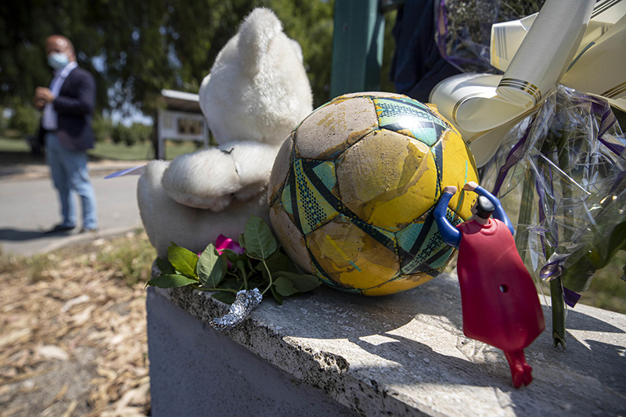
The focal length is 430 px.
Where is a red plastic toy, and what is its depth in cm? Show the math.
Pixel: (494, 281)
Edges: (465, 184), (527, 384)
Span in the image = √((527 - 465)² + (384 - 184)²) = 209 px
Actual span ≈ 17.6 cm
Depth = focal length × actual span / span in the image = 430 × 17.6 / 209 = 36.2 cm
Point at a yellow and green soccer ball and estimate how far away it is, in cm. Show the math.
Pixel: (370, 192)
Edges: (315, 274), (426, 105)
Span in the image = √((426 - 315)² + (274 - 105)²) = 202 px
Actual span ≈ 19.8 cm
Depth = focal length × actual span / span in the image = 430 × 19.8 / 202 = 42.1 cm
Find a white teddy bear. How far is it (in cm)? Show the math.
Pixel: (242, 137)
Edges: (165, 257), (285, 36)
Span in the image = √((285 - 165)² + (257 - 36)²) = 251 px
Actual span ≈ 33.0 cm
Depth = focal length × actual span / span in the image = 430 × 33.0 / 251 = 56.5 cm
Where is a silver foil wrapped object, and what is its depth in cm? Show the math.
Pixel: (239, 309)
Edges: (216, 328), (259, 291)
Span in the image = √((259 - 216)² + (328 - 291)²) = 57 px
Actual span ≈ 5.9 cm
Depth = focal length × actual span / span in the image = 430 × 5.9 / 57 = 44.5 cm
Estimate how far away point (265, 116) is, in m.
0.57
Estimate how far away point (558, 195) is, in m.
0.41
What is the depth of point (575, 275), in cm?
39.5
